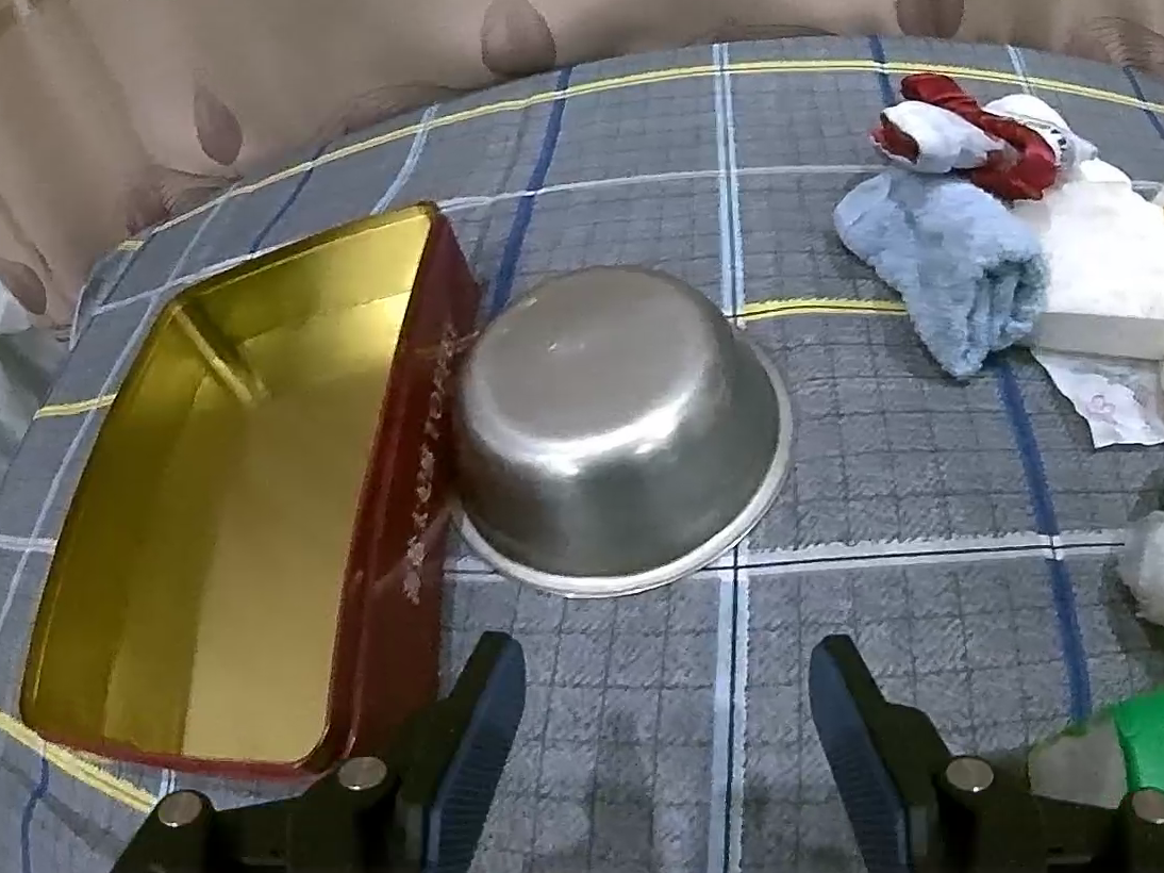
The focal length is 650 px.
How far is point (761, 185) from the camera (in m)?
0.30
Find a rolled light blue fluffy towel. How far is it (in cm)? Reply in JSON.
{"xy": [953, 267], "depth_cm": 19.3}
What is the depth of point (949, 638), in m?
0.17
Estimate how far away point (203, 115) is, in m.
0.39
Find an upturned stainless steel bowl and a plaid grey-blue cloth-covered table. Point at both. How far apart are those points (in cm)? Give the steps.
Upturned stainless steel bowl: pixel (618, 432), depth: about 18.2 cm
Plaid grey-blue cloth-covered table: pixel (677, 694), depth: about 17.6 cm
Gap across the image: about 7.5 cm
Depth gap = 18.2 - 17.6 = 0.6 cm
Straight-line distance = sqrt(gap across the image^2 + depth gap^2) = sqrt(7.5^2 + 0.6^2) = 7.5 cm
